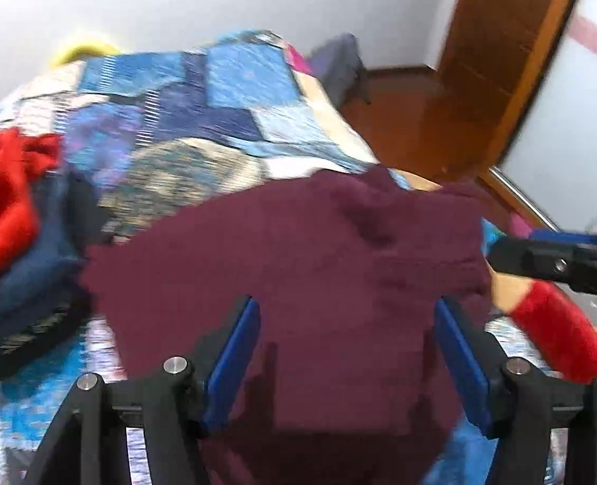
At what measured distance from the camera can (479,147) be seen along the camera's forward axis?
1394 millimetres

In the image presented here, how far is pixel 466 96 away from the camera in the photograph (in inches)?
66.68

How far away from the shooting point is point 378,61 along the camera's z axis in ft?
5.640

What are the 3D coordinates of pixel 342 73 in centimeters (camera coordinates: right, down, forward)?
(17.9, -75.1, 130.9)

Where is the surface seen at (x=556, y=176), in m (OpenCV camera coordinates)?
(0.945, -0.232, 0.911)

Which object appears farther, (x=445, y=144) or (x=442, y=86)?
(x=442, y=86)

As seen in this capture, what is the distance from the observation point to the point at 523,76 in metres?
0.831

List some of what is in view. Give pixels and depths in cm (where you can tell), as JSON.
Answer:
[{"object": "patchwork bedspread", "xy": [220, 114], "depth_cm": 55.4}, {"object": "maroon garment", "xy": [326, 279]}]

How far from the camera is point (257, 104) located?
0.593m

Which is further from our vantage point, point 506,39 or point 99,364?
point 506,39

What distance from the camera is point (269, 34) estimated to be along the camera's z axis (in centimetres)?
69.8

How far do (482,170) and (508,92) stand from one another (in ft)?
2.315

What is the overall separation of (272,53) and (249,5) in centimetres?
78.7

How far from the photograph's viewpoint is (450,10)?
1.475 m

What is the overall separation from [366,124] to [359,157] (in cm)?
100.6

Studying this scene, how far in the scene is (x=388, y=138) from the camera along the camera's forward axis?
1.388 m

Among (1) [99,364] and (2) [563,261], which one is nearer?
(2) [563,261]

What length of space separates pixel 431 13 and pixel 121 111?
6.473 feet
